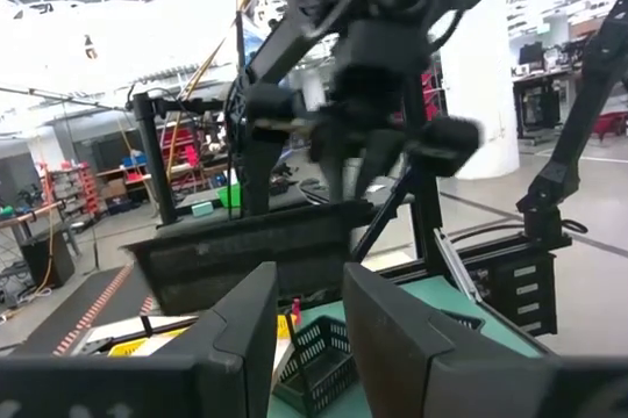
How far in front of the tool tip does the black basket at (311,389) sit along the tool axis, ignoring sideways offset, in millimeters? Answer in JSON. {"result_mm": 270}
